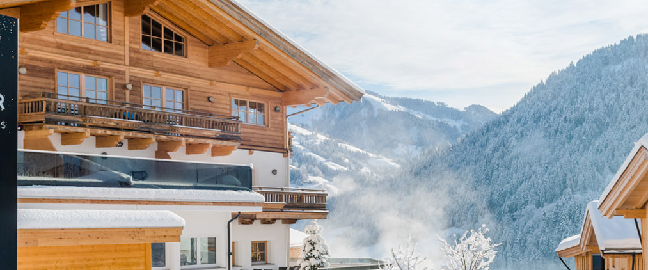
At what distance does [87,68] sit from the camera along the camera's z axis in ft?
75.4

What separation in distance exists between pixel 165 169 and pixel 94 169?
2085mm

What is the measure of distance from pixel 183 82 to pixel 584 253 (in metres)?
18.6

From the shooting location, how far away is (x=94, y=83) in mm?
23302

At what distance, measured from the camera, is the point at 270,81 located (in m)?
27.8

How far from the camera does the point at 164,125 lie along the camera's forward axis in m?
23.3

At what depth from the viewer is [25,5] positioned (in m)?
21.0

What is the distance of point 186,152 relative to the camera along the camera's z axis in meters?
25.4

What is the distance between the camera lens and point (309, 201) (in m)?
27.0

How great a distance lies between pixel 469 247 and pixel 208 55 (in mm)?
13760

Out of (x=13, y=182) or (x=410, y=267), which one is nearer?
(x=13, y=182)

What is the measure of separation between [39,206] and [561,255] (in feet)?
79.5

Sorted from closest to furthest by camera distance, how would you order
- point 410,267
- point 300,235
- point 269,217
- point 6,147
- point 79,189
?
point 6,147 → point 79,189 → point 410,267 → point 269,217 → point 300,235

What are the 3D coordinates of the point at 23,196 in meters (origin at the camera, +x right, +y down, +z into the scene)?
(-7.44, 1.55, 17.54)

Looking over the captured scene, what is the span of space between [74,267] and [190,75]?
10.3 m

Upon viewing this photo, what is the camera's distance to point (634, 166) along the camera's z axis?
1761cm

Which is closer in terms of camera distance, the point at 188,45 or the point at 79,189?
the point at 79,189

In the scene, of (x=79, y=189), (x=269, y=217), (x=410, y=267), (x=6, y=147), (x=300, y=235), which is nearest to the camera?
(x=6, y=147)

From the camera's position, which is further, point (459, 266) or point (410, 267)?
point (459, 266)

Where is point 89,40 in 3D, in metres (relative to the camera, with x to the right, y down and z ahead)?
(-7.57, -3.04, 23.07)

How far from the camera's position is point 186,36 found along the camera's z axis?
2560 centimetres

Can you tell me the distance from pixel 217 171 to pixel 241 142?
15.4ft

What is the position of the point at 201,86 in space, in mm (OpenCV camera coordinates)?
(-4500, -1797, 25891)
